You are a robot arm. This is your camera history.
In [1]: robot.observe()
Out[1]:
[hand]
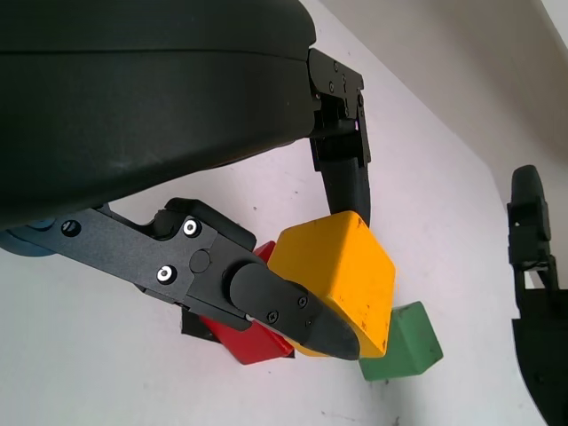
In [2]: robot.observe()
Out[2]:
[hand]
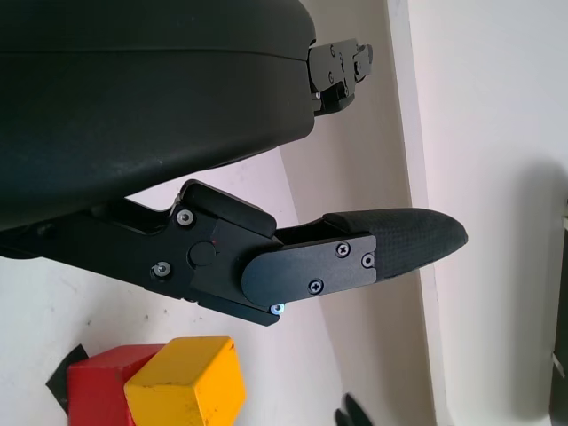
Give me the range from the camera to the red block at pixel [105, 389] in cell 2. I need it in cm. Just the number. 19.0
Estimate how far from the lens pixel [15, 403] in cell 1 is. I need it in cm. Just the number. 13.6
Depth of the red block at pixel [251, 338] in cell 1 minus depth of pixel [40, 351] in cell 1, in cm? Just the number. 3.4
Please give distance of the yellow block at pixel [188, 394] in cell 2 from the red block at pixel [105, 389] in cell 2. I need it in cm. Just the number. 5.4
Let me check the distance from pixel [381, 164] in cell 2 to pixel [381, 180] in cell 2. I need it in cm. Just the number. 3.2
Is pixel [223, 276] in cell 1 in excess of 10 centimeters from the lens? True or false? false
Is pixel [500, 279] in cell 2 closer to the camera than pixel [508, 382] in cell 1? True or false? false
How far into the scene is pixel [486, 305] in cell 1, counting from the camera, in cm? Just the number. 45.3
